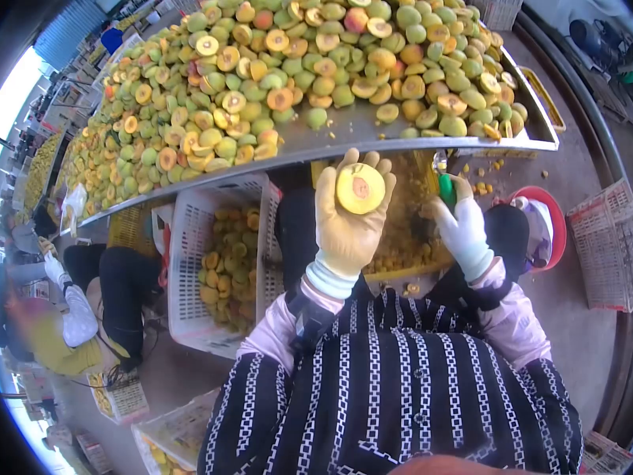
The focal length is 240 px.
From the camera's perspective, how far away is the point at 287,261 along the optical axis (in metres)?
0.488

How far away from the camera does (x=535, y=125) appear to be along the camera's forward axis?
1.288 ft

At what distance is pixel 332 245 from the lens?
27.9 centimetres

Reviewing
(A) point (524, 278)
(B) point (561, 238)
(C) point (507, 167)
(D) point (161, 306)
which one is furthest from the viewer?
(D) point (161, 306)

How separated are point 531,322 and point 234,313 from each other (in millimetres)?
872

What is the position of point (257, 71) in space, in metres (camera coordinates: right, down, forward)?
(-0.151, -0.395, 0.470)

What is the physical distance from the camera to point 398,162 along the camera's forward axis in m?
0.820

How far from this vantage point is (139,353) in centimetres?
75.3

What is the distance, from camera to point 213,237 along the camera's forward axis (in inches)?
36.02

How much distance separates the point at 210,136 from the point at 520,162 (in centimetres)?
121.1

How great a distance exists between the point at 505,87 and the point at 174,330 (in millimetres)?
1238

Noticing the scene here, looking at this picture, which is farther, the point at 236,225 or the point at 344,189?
the point at 236,225

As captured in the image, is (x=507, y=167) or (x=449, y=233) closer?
(x=449, y=233)

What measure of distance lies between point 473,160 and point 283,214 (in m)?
0.844

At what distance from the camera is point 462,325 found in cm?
35.9

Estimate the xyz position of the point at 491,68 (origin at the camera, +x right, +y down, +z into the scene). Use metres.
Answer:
(0.455, -0.461, 0.402)

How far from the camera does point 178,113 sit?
50.7 centimetres

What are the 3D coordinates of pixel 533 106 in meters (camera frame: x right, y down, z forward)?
(0.590, -0.371, 0.389)

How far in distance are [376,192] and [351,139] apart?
280mm

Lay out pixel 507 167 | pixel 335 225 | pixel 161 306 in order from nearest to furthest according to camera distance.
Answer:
1. pixel 335 225
2. pixel 507 167
3. pixel 161 306

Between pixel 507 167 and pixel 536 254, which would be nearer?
pixel 536 254

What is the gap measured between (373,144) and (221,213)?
707 millimetres

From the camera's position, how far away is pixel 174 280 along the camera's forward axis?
0.703m
